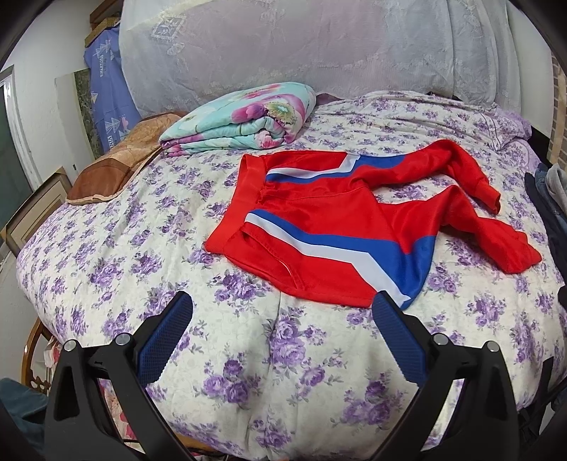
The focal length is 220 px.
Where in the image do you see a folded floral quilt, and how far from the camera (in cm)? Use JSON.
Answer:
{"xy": [244, 117], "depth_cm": 50.1}

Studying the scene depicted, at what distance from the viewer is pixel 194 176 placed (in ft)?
1.493

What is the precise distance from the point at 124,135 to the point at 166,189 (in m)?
1.063

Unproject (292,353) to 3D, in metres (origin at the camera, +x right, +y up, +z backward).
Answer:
(0.009, -0.110, -0.178)

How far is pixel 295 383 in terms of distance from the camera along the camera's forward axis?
0.159m

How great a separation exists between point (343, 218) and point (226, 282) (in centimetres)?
17.7

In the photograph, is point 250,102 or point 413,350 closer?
point 413,350

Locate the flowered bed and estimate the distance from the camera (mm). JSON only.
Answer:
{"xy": [142, 254], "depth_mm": 286}

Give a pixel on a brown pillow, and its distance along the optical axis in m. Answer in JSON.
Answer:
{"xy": [117, 166], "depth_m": 0.498}

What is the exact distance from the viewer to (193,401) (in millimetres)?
143

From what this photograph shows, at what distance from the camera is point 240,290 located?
224mm

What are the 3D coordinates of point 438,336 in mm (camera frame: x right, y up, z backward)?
(62, -41, -63)

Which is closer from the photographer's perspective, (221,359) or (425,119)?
(221,359)

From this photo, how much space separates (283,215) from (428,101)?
75.4 centimetres

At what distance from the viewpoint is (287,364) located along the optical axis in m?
0.172

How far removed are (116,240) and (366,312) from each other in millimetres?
418

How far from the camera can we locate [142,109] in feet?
2.713

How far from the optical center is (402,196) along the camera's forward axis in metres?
0.338

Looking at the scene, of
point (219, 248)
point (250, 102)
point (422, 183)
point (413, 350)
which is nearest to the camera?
point (413, 350)

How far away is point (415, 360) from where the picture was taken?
0.060 m
